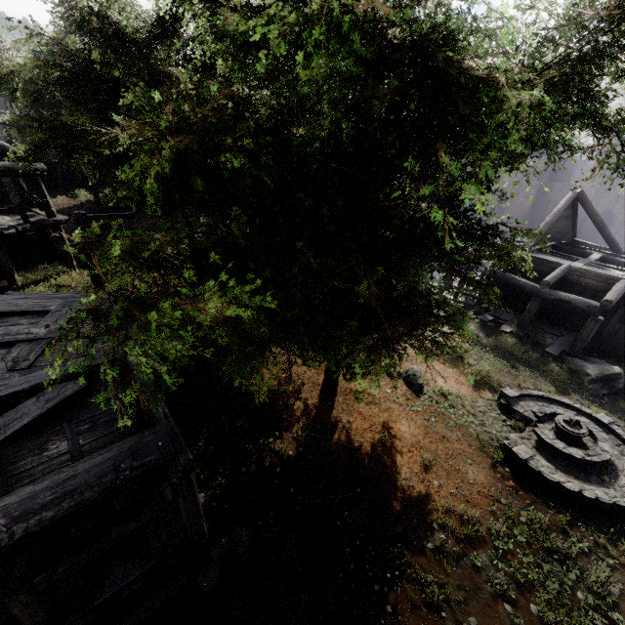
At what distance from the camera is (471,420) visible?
1012 cm

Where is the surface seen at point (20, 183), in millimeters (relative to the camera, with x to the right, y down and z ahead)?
(-14459, -6418, 15500)

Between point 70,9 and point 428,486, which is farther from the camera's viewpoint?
point 70,9

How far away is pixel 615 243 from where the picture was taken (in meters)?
18.4

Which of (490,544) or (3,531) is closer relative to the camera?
(3,531)

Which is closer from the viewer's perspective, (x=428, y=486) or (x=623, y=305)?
(x=428, y=486)

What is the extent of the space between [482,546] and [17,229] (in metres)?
20.0

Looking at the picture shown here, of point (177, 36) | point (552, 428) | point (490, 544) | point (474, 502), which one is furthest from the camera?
point (177, 36)

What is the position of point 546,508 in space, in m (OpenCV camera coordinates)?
(5.80, 4.86, 7.75)

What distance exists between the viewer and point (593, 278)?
48.0ft

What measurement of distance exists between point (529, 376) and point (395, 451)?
7.78 m

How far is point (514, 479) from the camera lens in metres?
8.35

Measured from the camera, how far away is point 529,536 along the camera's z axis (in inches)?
280

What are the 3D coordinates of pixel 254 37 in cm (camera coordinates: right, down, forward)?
(-45, -211, 240)

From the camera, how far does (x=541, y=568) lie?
656cm

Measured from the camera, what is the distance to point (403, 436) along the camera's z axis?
9258 millimetres

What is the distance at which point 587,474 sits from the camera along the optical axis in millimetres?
8367

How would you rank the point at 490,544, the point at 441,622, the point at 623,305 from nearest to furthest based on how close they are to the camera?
the point at 441,622 < the point at 490,544 < the point at 623,305

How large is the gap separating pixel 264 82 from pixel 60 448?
354 inches

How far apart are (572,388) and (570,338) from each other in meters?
3.83

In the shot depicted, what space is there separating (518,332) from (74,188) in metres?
40.7

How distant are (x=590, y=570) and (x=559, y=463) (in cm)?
257

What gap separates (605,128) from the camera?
16.8 feet
